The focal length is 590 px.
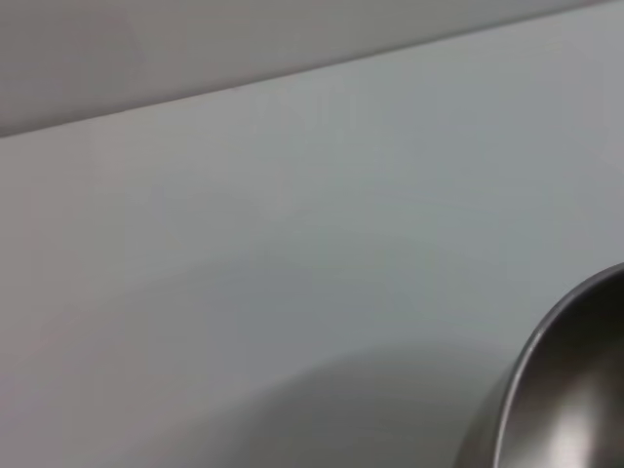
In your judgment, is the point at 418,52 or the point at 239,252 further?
the point at 418,52

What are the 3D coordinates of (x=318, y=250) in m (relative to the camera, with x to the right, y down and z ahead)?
(0.008, 0.008, 0.359)

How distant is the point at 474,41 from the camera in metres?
0.465

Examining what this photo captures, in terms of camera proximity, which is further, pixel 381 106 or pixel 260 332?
pixel 381 106

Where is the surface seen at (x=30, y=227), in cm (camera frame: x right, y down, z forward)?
(-16.3, -0.5, 35.5)

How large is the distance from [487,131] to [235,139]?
0.174m

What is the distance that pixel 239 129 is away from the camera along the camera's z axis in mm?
408

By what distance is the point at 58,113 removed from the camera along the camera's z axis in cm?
39.7

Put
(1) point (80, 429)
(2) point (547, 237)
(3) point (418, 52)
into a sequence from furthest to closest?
(3) point (418, 52), (2) point (547, 237), (1) point (80, 429)

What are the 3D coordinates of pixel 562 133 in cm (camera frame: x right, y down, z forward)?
(17.6, -7.1, 41.2)

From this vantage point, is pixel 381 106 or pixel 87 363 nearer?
pixel 87 363

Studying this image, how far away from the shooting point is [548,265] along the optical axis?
0.355m

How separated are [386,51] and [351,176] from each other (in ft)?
0.448

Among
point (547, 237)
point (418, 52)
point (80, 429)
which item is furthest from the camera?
point (418, 52)

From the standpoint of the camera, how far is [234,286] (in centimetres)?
34.3

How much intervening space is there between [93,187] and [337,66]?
19.7 centimetres

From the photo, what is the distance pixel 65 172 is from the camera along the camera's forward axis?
0.378 metres

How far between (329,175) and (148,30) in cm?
14.5

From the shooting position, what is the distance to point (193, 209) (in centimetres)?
37.0

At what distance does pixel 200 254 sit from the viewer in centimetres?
35.3

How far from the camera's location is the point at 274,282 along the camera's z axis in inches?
13.62

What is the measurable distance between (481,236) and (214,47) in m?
0.216

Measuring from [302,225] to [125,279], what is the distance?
0.109 metres
